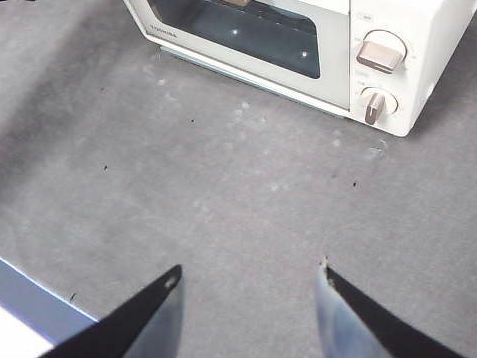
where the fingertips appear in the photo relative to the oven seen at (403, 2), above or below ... Below.
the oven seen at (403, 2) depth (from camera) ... 0.323 m.
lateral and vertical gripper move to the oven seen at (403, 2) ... 0.109 m right, then 0.080 m up.
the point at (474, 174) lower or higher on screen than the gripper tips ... Higher.
